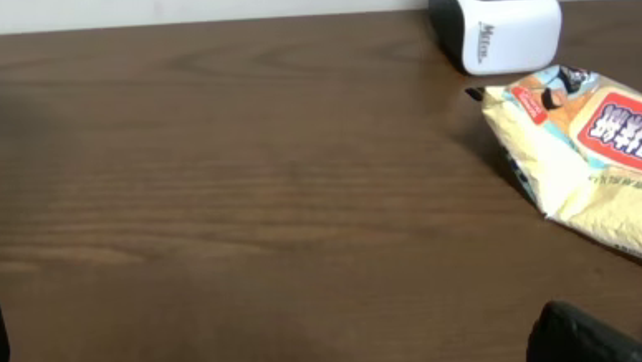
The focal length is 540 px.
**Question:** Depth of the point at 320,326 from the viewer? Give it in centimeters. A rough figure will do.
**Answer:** around 28 cm

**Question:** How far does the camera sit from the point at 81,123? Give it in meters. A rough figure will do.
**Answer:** around 0.41 m

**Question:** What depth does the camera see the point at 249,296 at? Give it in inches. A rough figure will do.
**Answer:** around 12 in

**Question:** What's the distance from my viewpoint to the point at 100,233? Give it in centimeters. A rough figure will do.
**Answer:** around 32 cm

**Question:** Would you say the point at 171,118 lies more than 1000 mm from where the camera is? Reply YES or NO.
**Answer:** NO

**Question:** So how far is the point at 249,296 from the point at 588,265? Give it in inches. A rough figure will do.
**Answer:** around 8 in

